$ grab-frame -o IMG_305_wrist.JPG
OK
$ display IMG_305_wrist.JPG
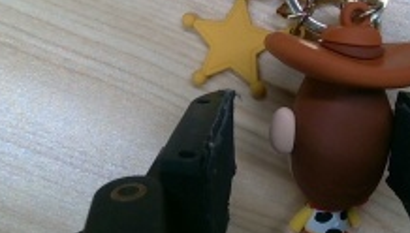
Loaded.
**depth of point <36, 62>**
~0.122 meters

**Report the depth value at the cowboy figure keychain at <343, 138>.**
~0.083 meters

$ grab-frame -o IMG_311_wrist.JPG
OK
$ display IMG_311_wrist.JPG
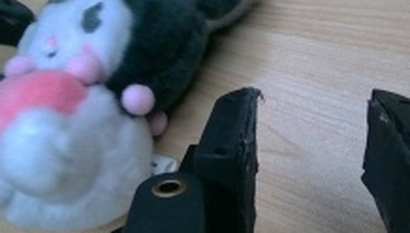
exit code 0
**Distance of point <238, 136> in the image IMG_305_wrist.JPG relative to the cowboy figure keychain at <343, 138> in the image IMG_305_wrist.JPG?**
~0.039 meters

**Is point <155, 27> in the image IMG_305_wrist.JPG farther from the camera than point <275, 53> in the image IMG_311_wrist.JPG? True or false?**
false

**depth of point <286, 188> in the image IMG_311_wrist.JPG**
~0.133 meters

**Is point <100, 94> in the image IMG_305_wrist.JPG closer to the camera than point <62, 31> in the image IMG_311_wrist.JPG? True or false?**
true

